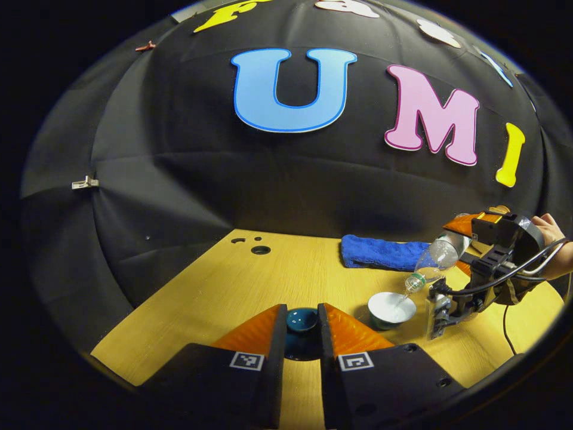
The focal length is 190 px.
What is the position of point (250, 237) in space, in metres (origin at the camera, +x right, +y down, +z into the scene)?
(-0.118, 0.085, 0.628)

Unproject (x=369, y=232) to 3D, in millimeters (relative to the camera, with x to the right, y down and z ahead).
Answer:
(265, 64, 581)

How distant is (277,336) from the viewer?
0.086 m

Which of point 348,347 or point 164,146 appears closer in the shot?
point 348,347

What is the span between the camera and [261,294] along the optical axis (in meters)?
0.337

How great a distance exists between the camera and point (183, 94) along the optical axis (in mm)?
394

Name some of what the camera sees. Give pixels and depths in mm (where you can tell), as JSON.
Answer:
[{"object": "folded blue towel", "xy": [384, 254], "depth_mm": 480}, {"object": "wooden table", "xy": [250, 286], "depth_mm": 360}, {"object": "dark teal teacup lid", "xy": [301, 321], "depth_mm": 113}, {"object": "open teacup", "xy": [391, 308]}]

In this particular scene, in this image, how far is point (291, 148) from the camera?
47.1cm

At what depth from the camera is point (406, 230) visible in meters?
0.546

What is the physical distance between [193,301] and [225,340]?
0.893 feet

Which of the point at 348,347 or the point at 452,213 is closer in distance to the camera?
the point at 348,347

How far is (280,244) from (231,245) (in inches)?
5.91

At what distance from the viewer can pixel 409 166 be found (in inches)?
17.27

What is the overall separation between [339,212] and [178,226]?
55.4 centimetres

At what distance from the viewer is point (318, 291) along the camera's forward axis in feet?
1.167

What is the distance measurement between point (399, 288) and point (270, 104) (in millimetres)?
574

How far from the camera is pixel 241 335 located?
0.278 ft
